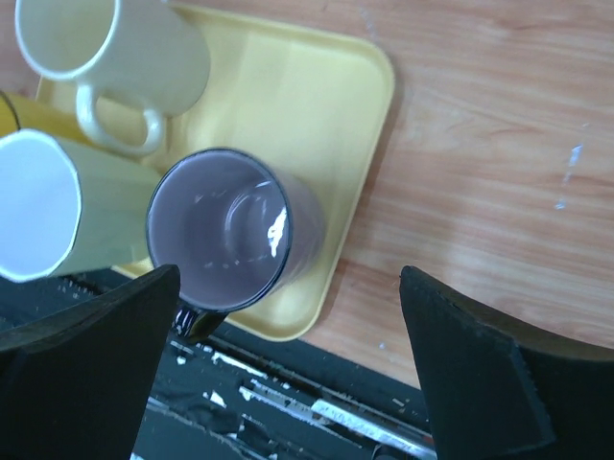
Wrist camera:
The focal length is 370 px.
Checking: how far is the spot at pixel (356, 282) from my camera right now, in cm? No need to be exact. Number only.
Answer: 27
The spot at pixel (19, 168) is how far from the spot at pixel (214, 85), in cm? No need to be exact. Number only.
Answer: 15
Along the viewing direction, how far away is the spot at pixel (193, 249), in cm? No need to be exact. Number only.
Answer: 24
